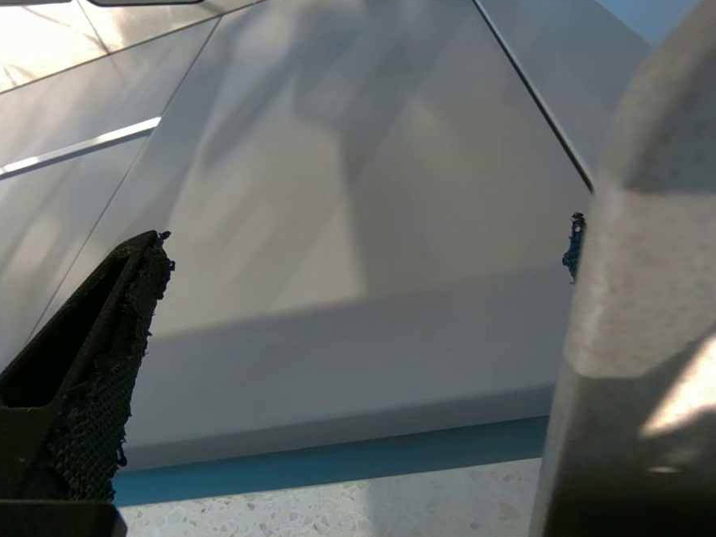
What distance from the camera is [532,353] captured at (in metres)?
0.194

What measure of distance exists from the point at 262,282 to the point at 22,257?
20.7 cm

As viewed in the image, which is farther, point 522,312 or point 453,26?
point 453,26

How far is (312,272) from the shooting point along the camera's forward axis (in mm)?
258

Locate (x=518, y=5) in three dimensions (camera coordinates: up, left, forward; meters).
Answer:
(0.224, -0.136, 0.443)

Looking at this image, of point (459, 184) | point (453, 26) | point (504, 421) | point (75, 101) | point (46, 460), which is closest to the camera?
point (46, 460)

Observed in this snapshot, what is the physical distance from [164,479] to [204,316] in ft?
0.269

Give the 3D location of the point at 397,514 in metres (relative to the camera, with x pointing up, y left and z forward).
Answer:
(-0.066, -0.011, 0.139)

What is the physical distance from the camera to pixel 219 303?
257 millimetres

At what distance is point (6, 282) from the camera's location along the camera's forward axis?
0.326 metres

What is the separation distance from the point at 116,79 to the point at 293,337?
55.4 cm

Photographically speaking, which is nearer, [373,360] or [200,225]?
[373,360]

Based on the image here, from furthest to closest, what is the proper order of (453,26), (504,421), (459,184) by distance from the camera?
(453,26) > (459,184) > (504,421)

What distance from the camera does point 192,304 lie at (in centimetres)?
26.1

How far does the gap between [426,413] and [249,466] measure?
0.230ft

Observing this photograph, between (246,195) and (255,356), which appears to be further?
(246,195)

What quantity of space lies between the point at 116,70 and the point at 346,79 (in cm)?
40.6

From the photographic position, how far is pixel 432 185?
0.940 ft

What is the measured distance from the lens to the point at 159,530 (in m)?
0.151

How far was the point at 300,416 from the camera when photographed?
196 millimetres

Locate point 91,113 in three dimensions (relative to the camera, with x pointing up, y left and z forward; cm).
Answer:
(17.2, 29.5, 54.7)

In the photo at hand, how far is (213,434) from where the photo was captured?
0.199 meters

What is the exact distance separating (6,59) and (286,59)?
53.6 centimetres
